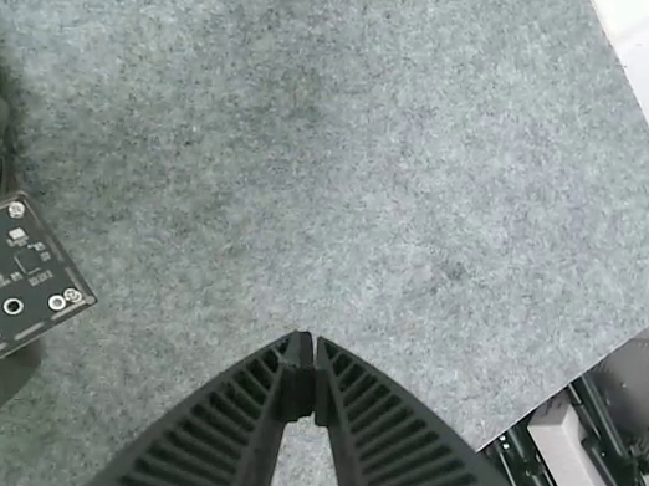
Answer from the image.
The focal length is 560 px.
1. farther from camera: the spot at (x=441, y=446) than the spot at (x=321, y=142)? Answer yes or no.
No
2. Depth to the spot at (x=366, y=293), please. Roughly is fine.
13in
3. Where along the depth axis is the spot at (x=459, y=158), counting from the camera? Roughly is fine.
14in
4. What is the true 3D distance from the spot at (x=627, y=146) to the spot at (x=366, y=293)? Roughly is fine.
9in
5. Measure the straight-line distance from the spot at (x=459, y=158) to the spot at (x=629, y=116). Roughly is fine.
6in
6. How distant is the spot at (x=321, y=142) from the spot at (x=441, y=446)? Roughly is fine.
10in
7. Does the spot at (x=81, y=342) lie farther from the camera than the spot at (x=629, y=116)? Answer yes or no.
No
8. What distance separates the spot at (x=627, y=146) from the camera? Roughly is fine.
16in
